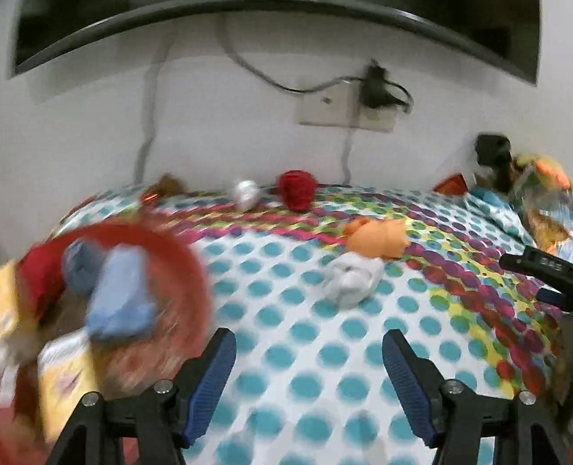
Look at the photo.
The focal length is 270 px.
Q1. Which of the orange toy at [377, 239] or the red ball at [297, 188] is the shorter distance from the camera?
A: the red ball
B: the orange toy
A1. B

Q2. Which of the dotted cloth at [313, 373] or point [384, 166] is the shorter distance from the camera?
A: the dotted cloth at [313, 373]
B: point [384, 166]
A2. A

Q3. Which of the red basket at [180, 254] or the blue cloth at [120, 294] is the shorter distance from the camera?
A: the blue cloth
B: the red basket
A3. A

